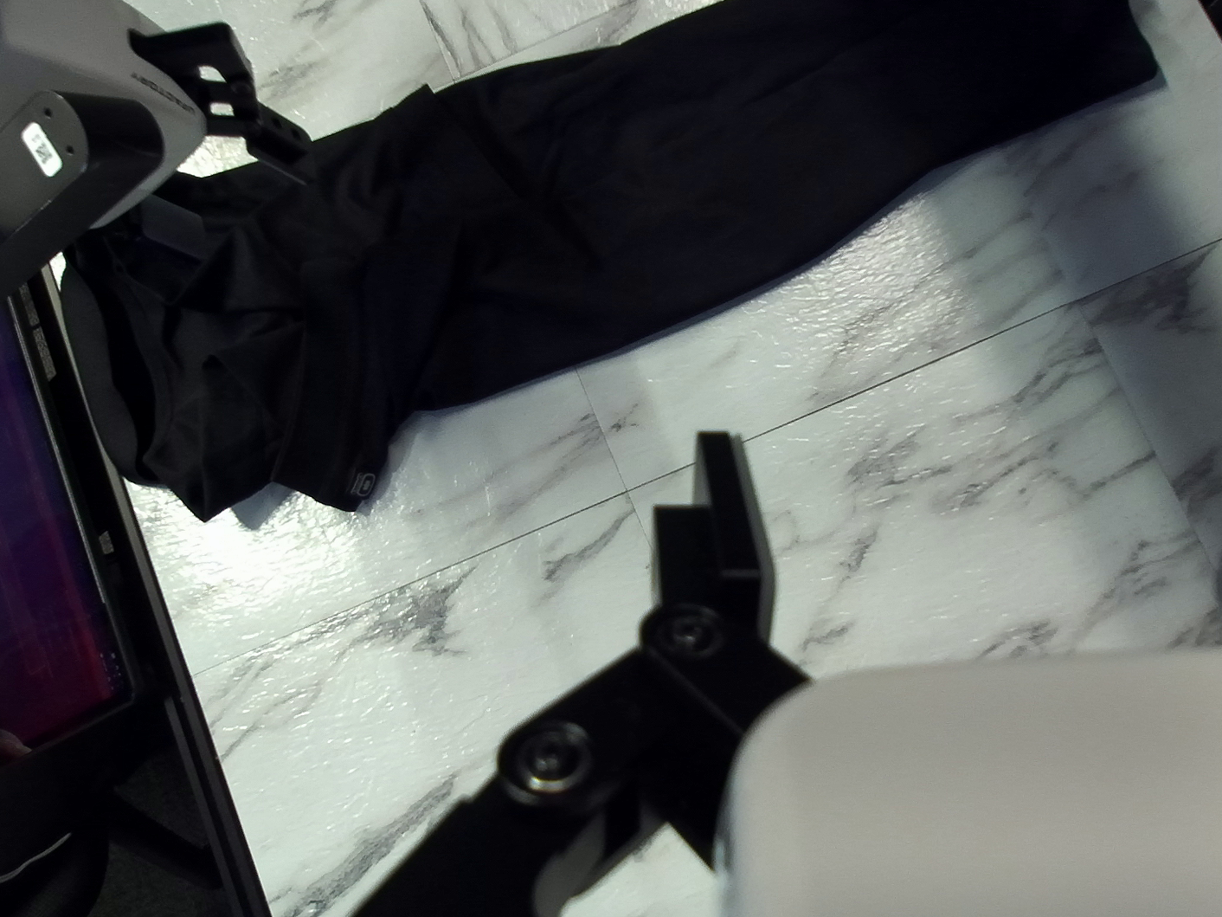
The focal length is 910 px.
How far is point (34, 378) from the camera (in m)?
0.62
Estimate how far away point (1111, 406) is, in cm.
56.2
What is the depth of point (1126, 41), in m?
0.57
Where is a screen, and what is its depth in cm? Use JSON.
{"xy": [13, 518], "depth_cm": 63.0}
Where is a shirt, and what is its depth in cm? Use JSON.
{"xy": [636, 206], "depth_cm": 58.8}
